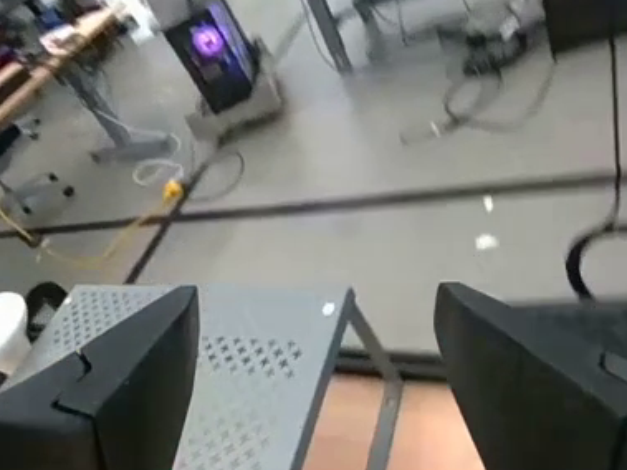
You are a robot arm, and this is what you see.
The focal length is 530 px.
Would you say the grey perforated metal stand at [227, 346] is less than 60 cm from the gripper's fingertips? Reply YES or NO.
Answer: YES
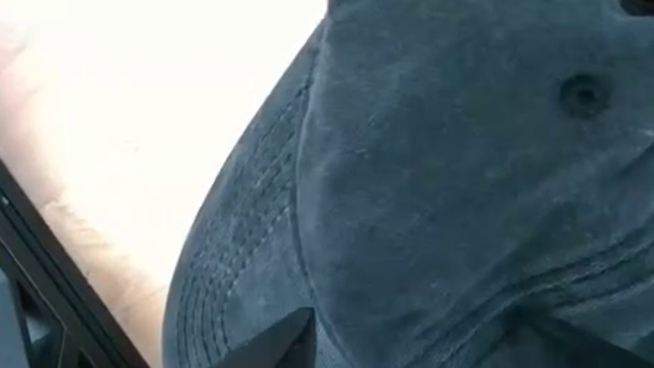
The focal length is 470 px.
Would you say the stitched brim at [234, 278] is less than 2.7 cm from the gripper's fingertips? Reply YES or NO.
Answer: NO
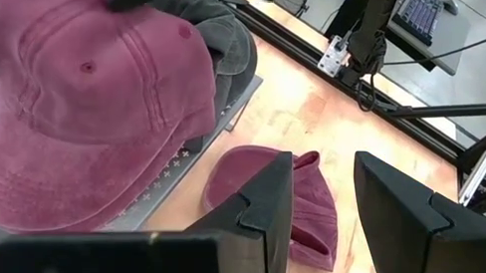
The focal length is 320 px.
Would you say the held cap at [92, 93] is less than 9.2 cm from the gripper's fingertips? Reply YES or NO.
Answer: NO
